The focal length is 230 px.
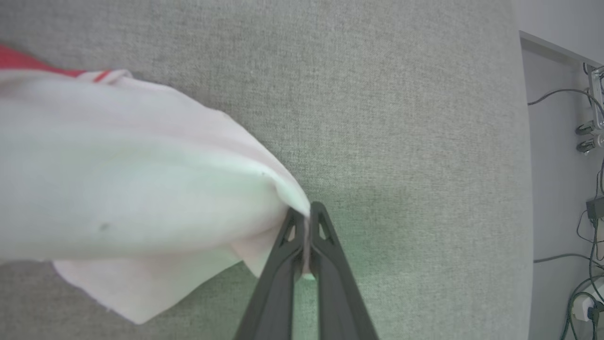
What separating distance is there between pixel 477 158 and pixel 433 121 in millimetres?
46

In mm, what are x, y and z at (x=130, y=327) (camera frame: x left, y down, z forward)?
(73, 68, 96)

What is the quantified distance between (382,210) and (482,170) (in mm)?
85

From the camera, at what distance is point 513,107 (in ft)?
0.579

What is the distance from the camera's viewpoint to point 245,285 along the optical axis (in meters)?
0.108

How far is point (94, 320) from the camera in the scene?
93mm

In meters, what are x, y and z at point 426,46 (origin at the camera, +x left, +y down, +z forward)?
(-0.084, -0.082, 0.153)

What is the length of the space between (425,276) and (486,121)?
118mm

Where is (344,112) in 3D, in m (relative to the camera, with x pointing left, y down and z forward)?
(-0.023, -0.031, 0.125)

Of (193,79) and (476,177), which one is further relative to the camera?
(476,177)

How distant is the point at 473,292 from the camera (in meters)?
0.148

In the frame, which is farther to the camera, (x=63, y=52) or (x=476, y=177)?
(x=476, y=177)

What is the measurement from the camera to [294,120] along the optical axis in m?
0.116

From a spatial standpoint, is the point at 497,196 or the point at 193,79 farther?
the point at 497,196

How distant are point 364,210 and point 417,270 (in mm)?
52

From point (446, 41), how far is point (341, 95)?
0.338ft

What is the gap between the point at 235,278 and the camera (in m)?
0.107

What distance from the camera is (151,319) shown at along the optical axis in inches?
3.85

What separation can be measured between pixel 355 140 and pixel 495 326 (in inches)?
6.46

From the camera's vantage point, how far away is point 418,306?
13.6cm

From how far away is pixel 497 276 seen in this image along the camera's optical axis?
0.154 m
